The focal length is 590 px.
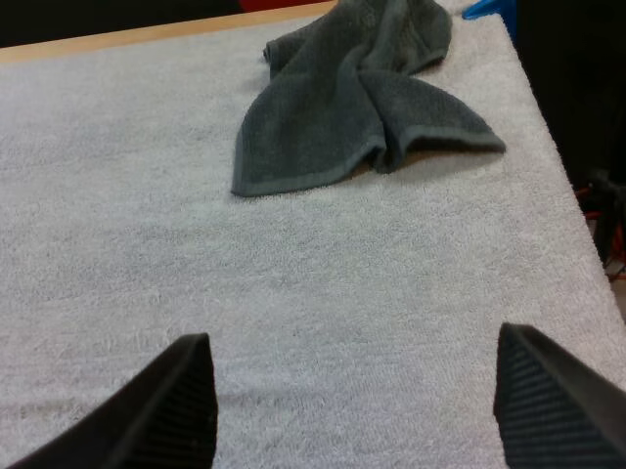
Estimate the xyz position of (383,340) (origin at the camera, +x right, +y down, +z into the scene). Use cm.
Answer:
(3.9, 6.0, 36.8)

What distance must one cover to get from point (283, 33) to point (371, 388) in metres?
0.427

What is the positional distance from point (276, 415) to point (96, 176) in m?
0.289

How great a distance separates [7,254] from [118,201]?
0.303 ft

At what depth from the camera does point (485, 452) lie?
31.2 cm

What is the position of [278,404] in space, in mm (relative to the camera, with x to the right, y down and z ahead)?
(-24, 94, 349)

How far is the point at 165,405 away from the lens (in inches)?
3.63

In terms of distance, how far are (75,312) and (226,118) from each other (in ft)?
0.738

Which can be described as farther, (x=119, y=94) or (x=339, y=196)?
(x=119, y=94)

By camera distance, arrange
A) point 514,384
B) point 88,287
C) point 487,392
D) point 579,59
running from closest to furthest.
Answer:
point 514,384 → point 487,392 → point 88,287 → point 579,59

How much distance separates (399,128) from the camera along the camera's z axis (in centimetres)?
46.0

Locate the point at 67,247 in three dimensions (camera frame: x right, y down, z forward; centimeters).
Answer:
(-19.5, 0.3, 46.3)

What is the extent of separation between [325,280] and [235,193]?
0.398ft

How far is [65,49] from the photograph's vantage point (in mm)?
681

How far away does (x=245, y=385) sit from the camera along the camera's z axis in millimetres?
360

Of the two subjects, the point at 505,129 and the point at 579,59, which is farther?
the point at 579,59

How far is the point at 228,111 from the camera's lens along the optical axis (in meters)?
0.555

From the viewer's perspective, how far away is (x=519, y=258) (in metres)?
0.396

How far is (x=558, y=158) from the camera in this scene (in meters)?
0.459

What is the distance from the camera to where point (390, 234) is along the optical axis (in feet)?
1.399

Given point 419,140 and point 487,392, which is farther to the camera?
point 419,140

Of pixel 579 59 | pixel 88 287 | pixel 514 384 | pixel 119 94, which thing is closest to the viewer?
pixel 514 384

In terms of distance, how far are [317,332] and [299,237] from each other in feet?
0.279
